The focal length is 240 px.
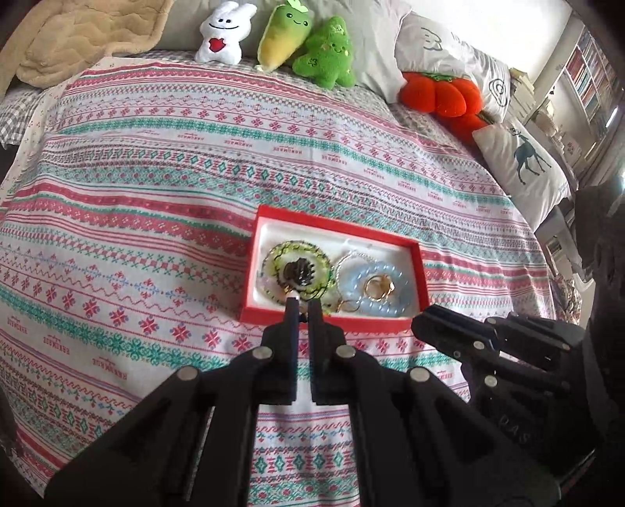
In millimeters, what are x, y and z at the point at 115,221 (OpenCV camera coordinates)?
(-191, -25, 190)

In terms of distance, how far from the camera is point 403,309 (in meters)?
0.22

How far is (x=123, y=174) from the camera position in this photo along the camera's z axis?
219 mm

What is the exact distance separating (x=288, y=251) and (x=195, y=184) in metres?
0.13

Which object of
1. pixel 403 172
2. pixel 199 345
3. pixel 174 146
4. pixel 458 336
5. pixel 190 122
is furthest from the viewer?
pixel 403 172

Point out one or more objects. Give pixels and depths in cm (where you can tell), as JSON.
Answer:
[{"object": "green bead necklace", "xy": [324, 265]}, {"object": "pale blue bead bracelet", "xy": [395, 308]}, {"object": "orange pumpkin cushion", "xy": [441, 98], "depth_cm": 56.0}, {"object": "red box", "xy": [336, 223], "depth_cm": 22.4}]

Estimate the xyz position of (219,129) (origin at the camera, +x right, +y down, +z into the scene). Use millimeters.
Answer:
(-120, -169, 305)

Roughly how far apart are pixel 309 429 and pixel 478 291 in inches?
13.17

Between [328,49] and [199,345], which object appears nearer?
[199,345]

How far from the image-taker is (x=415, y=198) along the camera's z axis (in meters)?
0.38

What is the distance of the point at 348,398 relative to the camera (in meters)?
0.07

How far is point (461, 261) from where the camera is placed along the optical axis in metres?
0.33

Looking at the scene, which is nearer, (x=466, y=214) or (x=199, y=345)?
(x=199, y=345)

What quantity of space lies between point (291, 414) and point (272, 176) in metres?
0.25

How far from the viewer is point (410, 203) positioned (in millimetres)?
367

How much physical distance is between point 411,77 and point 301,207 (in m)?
0.72

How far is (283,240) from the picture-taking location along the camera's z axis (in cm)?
21.4

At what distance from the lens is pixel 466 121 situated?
1.958 ft
